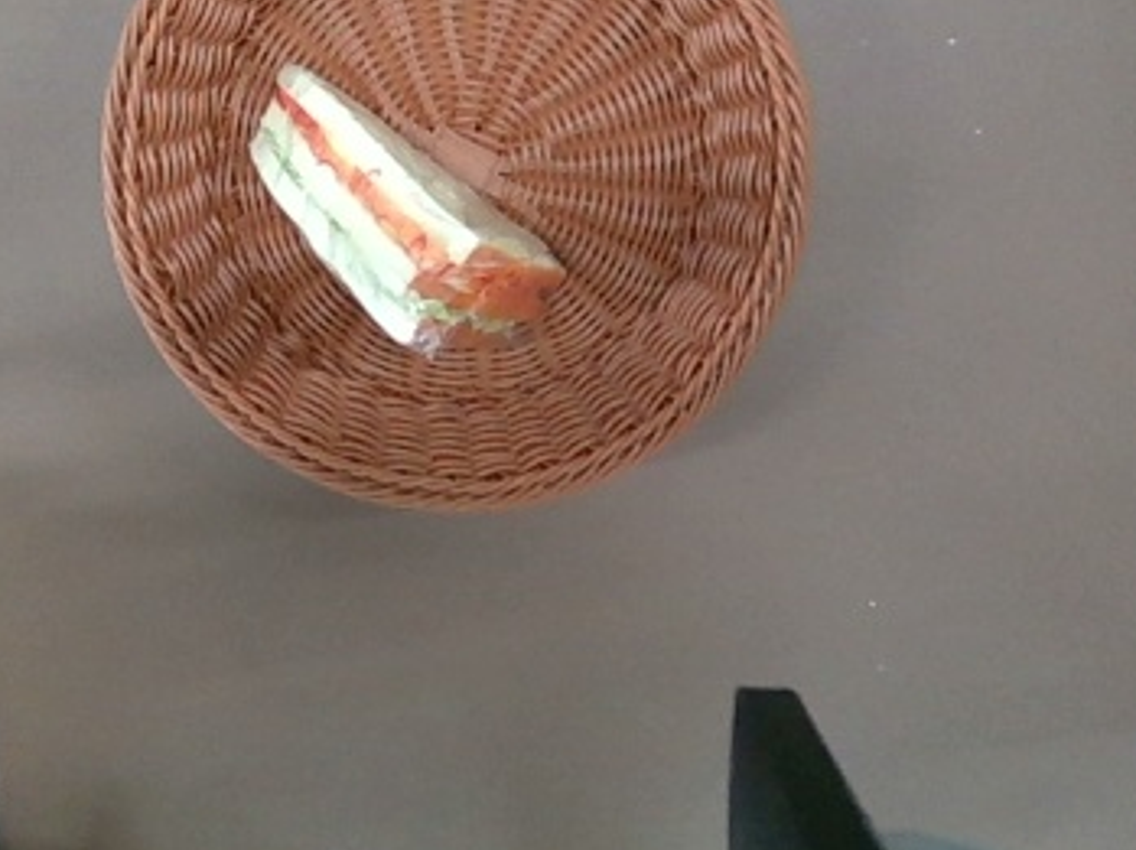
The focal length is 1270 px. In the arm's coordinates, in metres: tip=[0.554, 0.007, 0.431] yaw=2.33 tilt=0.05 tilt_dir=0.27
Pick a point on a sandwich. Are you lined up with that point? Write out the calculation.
Sandwich: at (401, 216)
Spot straight below the gripper: (444, 275)
Gap right in the picture ≈ -0.016 m
Gap up in the picture ≈ 0.019 m
Picture right, in the arm's axes = (cos(yaw), sin(yaw)) = (cos(2.33), sin(2.33)) = (-0.688, 0.725)
Picture up, in the arm's axes = (-sin(yaw), cos(yaw)) = (-0.725, -0.688)
Move = gap right * picture right + gap up * picture up = -0.016 * (-0.688, 0.725) + 0.019 * (-0.725, -0.688) = (-0.003, -0.025) m
Target = tip + move = (0.554, 0.007) + (-0.003, -0.025) = (0.551, -0.018) m
Length of the move = sqrt((-0.003)^2 + (-0.025)^2) = 0.025 m
Lined up (within 0.02 m)? 0.025 >= 0.02, so no
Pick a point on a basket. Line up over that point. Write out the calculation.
Basket: at (720, 24)
Spot straight below the gripper: (444, 275)
Gap right in the picture ≈ 0.112 m
Gap up in the picture ≈ 0.088 m
Picture right, in the arm's axes = (cos(yaw), sin(yaw)) = (cos(2.33), sin(2.33)) = (-0.688, 0.725)
Picture up, in the arm's axes = (-sin(yaw), cos(yaw)) = (-0.725, -0.688)
Move = gap right * picture right + gap up * picture up = 0.112 * (-0.688, 0.725) + 0.088 * (-0.725, -0.688) = (-0.141, 0.021) m
Target = tip + move = (0.554, 0.007) + (-0.141, 0.021) = (0.413, 0.028) m
Length of the move = sqrt((-0.141)^2 + 0.021^2) = 0.143 m
Lined up to begin with (within 0.02 m)? 0.143 >= 0.02, so no
